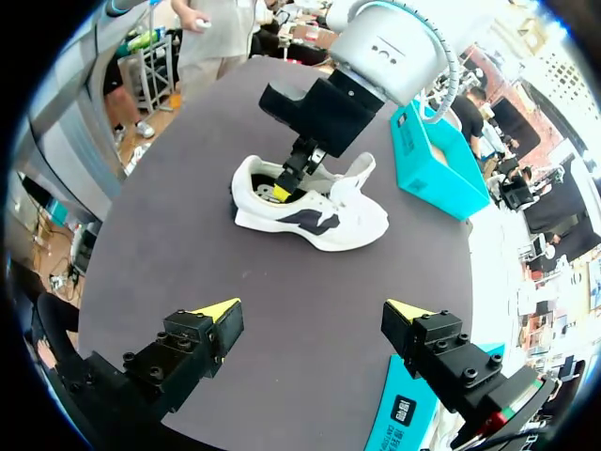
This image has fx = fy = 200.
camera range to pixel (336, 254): 14.4 in
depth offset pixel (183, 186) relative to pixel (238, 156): -2.4 in
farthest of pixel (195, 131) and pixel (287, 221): pixel (195, 131)
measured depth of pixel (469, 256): 19.6 in
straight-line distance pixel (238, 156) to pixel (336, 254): 11.4 in
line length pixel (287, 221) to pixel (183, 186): 9.0 in
